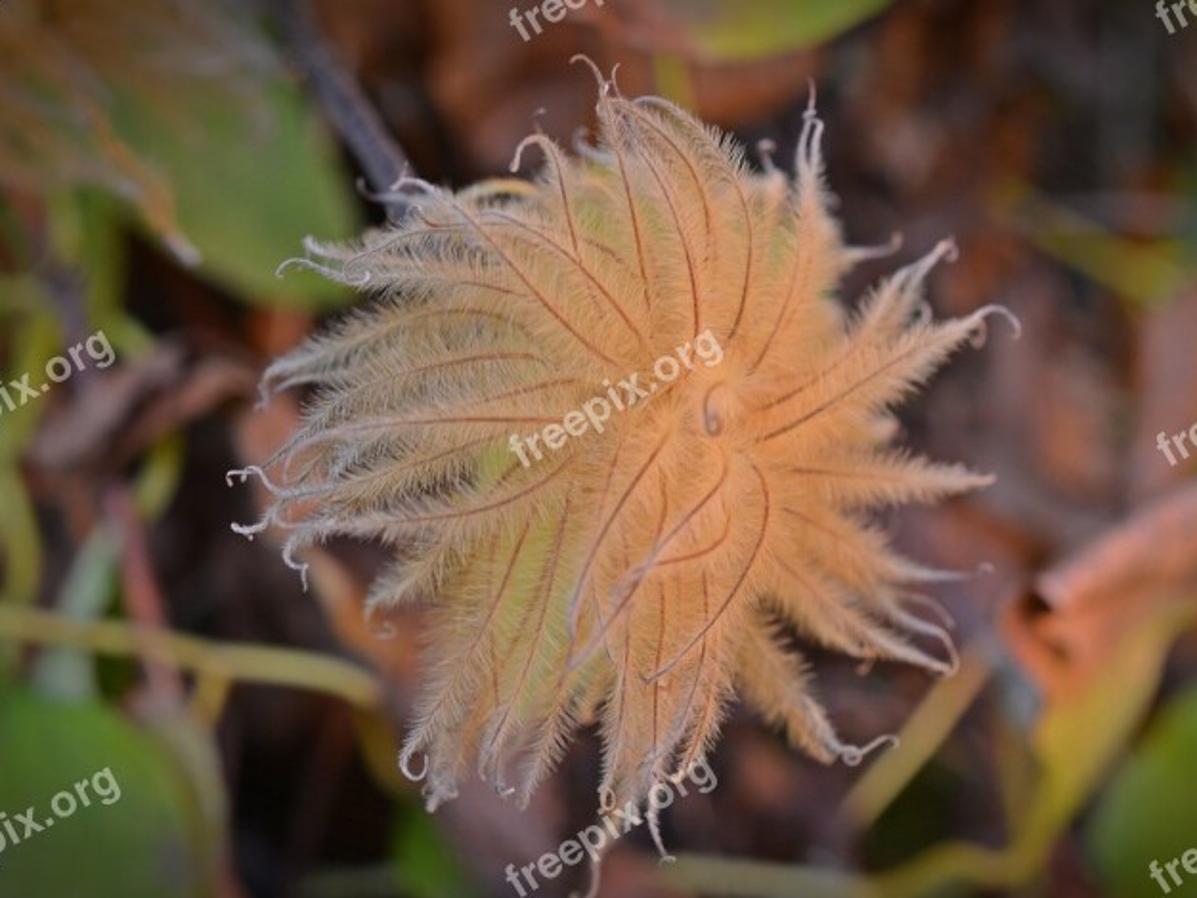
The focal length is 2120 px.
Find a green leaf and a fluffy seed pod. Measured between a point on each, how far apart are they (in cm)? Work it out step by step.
Green leaf: pixel (249, 188), depth ~ 16.7 cm
Fluffy seed pod: pixel (620, 448), depth ~ 13.0 cm
Gap in the image plane ~ 3.6 cm
Depth gap = 16.7 - 13.0 = 3.7 cm
Total distance = sqrt(gap in the image plane**2 + depth gap**2) = sqrt(3.6**2 + 3.7**2) = 5.2 cm
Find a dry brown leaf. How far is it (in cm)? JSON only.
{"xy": [1131, 579], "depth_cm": 17.2}
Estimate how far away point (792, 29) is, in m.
0.163
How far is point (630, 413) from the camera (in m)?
0.130
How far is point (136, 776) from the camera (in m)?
0.159
